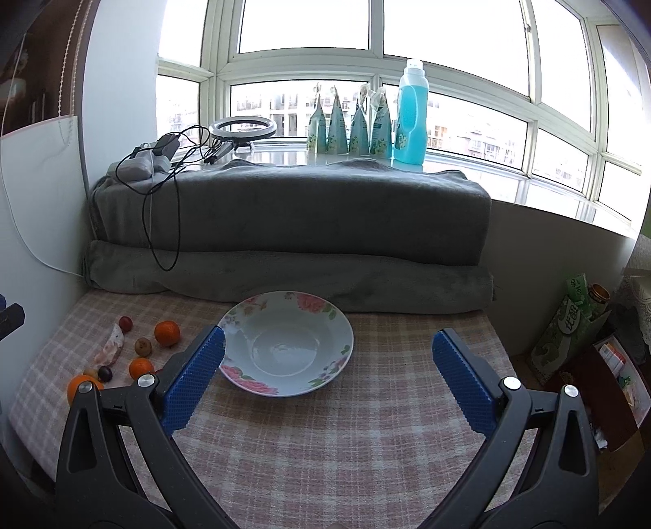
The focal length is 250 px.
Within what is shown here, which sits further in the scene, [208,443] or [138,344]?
[138,344]

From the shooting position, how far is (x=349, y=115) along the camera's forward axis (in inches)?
26.34

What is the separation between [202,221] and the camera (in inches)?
15.21

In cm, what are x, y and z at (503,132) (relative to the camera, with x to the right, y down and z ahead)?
(89.9, -63.6, 93.0)

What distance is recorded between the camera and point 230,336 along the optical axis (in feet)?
1.005

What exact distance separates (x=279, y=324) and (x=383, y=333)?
0.153 m

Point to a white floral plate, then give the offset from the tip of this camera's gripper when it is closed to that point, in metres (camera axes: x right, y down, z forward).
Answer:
(287, 342), offset (-0.055, 0.080, 0.197)

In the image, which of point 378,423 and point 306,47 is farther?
point 306,47

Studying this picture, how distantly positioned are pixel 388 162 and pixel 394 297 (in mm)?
416

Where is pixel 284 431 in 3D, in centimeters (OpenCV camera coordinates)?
(-4.5, 18.5, 21.7)

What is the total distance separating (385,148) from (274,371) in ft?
2.109

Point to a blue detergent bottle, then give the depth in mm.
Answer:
(413, 118), 554 mm

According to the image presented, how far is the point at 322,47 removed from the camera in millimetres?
793

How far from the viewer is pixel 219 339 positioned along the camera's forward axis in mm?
103

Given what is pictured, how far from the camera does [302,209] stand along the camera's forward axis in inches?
14.67

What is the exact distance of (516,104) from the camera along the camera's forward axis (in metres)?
0.798

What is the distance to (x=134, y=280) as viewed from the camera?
38.2 centimetres

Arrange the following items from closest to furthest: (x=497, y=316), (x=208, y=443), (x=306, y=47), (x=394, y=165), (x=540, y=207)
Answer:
1. (x=208, y=443)
2. (x=540, y=207)
3. (x=497, y=316)
4. (x=394, y=165)
5. (x=306, y=47)

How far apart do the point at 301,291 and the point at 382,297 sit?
0.126 meters
